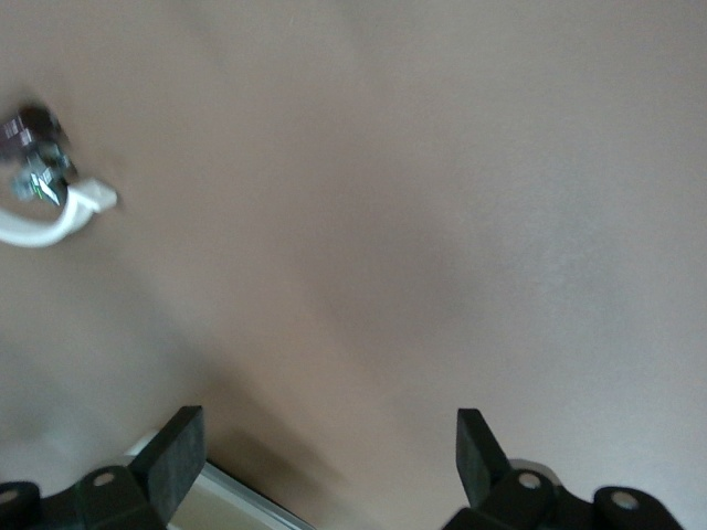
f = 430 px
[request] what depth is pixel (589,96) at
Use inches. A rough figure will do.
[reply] 10 in
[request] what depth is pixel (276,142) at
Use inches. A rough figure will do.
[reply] 12 in
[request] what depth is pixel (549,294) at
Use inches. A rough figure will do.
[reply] 13 in
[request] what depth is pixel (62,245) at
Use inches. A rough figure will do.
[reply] 16 in
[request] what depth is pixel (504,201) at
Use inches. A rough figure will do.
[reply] 12 in
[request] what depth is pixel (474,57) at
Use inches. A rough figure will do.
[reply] 10 in
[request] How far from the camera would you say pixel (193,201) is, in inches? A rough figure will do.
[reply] 14 in
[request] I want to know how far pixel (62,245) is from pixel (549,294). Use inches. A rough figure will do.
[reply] 17 in
